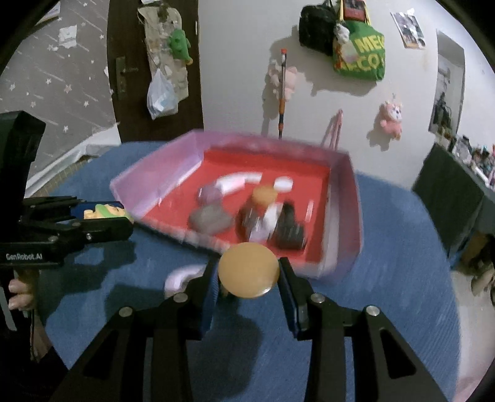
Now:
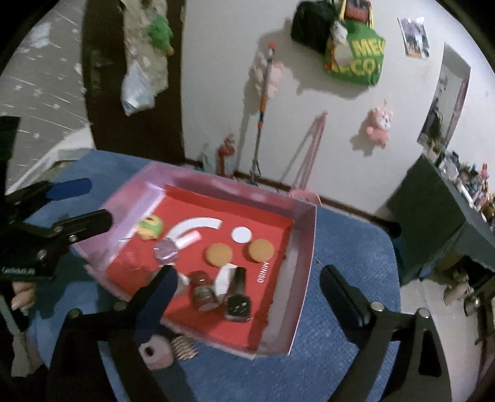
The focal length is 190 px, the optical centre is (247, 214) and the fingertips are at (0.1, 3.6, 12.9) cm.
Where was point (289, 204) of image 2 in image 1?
[325, 155]
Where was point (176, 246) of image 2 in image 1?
[220, 194]
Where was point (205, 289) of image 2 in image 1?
[255, 219]
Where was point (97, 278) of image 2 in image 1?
[137, 220]
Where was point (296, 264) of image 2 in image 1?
[340, 202]
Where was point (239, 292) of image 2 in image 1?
[291, 220]
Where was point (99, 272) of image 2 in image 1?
[140, 216]
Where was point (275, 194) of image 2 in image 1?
[311, 148]
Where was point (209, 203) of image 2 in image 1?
[248, 162]
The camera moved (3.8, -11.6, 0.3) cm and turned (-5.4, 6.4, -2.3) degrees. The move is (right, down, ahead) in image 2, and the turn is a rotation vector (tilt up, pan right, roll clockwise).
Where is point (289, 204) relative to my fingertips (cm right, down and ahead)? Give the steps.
Match in image 1: (325, 155)
Lens distortion: too large to triangulate
Depth ≈ 30.1 cm
Right of the camera = (x - centre x) * depth / focal length = (289 - 247) * 30.1 / 190 = 6.7 cm
Down from the camera = (y - centre y) * depth / focal length = (204 - 214) * 30.1 / 190 = -1.6 cm
Offset = (right, down, depth) - fingertips = (6.7, -1.6, 30.1) - (0.1, 3.6, 12.9) = (6.6, -5.2, 17.2) cm
Between the fingers? no
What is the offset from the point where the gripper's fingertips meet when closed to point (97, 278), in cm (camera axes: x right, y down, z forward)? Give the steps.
Match in image 1: (137, 220)
Lens distortion: too large to triangulate
Depth ≈ 19.2 cm
Right of the camera ≈ -21.1 cm
Down from the camera ≈ 9.0 cm
Offset = (right, down, depth) - fingertips = (-21.1, 9.0, 19.2) - (0.1, 3.6, 12.9) = (-21.2, 5.4, 6.3) cm
Between the fingers? no
